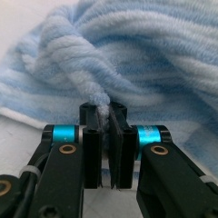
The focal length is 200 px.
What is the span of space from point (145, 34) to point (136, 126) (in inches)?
1.67

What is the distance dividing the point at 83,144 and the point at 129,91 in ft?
0.139

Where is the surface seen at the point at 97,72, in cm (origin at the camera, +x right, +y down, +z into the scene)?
(-0.6, -1.9, 10.0)

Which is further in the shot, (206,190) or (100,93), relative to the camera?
(100,93)

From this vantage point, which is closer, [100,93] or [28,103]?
[100,93]

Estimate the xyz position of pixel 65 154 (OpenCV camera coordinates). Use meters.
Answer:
(-0.015, 0.016, 0.067)

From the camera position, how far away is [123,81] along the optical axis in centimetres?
10.4

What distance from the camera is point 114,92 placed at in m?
0.106

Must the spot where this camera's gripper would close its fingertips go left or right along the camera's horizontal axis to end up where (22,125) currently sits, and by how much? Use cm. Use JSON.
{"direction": "left", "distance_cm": 5.3}

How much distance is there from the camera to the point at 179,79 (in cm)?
10.1

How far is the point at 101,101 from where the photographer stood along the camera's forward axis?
100 millimetres

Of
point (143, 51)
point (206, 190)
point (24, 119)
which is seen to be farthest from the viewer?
point (24, 119)

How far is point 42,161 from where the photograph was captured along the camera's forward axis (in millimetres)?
71

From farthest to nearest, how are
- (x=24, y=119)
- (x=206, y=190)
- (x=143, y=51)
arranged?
(x=24, y=119) → (x=143, y=51) → (x=206, y=190)

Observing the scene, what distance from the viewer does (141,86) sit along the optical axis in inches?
4.22

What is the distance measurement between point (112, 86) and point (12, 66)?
0.100 m

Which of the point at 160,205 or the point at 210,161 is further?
the point at 210,161

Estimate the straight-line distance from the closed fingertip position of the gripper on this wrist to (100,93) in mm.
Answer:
18

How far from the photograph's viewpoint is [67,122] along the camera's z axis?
0.387ft

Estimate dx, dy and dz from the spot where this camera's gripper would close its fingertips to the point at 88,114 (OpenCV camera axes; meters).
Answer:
(-0.004, -0.004, -0.023)

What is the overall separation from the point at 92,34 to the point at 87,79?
0.026 metres

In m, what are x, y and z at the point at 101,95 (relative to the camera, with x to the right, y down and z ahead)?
(-0.004, -0.007, 0.101)

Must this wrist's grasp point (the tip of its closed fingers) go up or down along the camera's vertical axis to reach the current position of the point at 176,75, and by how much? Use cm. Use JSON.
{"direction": "up", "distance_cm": 2.2}

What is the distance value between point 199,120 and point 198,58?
0.037m

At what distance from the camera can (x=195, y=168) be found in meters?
0.073

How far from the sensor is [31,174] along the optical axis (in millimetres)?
63
